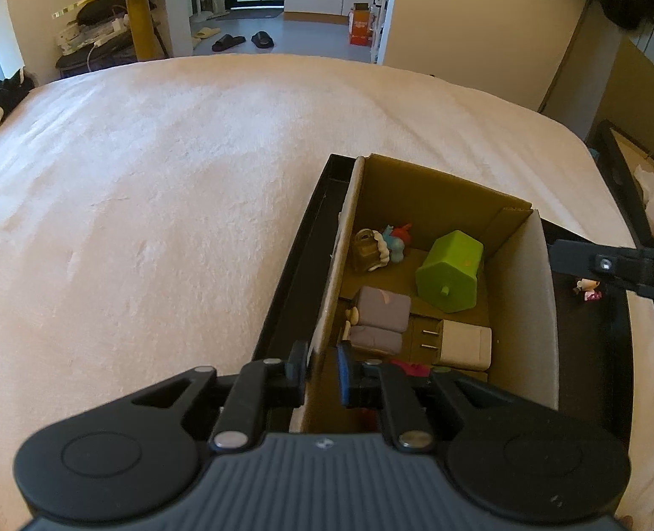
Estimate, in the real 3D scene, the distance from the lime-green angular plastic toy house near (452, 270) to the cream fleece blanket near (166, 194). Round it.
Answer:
28 cm
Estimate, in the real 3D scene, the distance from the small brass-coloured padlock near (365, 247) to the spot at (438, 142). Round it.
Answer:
25 cm
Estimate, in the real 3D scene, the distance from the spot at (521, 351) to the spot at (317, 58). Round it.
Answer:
59 cm
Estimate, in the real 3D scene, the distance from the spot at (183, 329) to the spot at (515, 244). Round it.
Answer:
27 cm
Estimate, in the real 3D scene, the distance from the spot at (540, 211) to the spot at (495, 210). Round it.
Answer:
20 cm
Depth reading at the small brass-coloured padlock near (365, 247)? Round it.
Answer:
23 cm
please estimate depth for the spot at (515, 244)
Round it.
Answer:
22 cm
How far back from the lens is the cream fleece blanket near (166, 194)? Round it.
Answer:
30 cm
